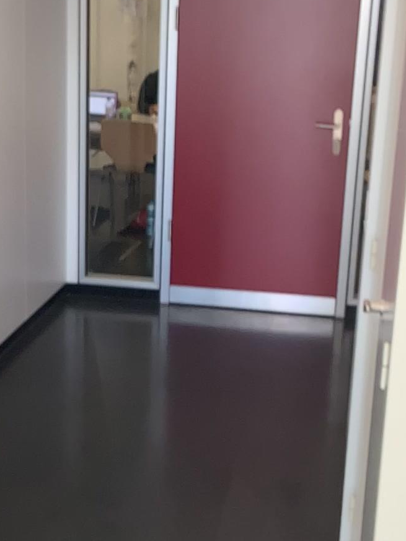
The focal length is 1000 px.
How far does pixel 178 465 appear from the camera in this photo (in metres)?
3.62

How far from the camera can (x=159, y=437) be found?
385 centimetres

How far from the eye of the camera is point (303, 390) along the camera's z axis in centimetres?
441

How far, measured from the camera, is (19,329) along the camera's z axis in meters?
4.88
